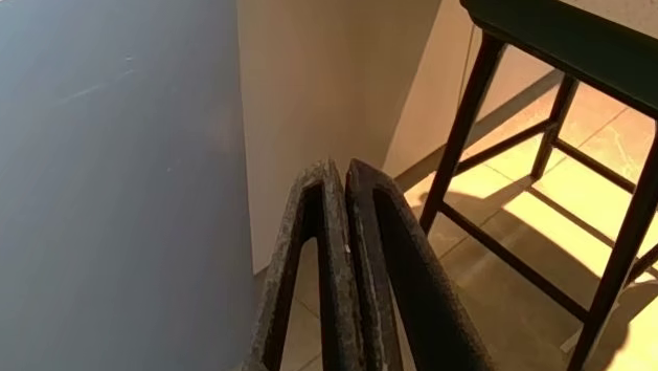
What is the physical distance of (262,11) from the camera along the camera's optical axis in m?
0.956

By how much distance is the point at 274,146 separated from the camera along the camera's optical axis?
1.145 meters

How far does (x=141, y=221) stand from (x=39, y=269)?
144 millimetres

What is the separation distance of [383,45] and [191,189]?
1.757ft

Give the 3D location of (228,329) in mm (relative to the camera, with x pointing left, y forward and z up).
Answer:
(176, 1144, -250)

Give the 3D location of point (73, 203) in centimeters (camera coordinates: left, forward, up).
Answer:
(29.5, 75.1, -2.1)

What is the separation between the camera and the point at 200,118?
85.1 centimetres

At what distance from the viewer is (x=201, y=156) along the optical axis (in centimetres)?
88.4

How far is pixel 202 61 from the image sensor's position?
806 mm

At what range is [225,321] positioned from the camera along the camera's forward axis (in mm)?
1126

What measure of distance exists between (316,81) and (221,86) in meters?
0.326

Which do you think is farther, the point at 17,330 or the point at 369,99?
the point at 369,99

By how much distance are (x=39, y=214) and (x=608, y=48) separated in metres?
0.735

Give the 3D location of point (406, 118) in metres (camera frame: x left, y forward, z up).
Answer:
(-0.164, 1.472, 0.143)

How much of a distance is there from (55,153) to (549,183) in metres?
1.323

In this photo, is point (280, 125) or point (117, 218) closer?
point (117, 218)

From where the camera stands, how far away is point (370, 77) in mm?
1282

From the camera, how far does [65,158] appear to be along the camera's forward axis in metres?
0.712

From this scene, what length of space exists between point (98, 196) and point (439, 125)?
1.008 m

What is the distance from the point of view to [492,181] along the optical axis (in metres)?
1.710

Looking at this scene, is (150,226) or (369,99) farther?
(369,99)
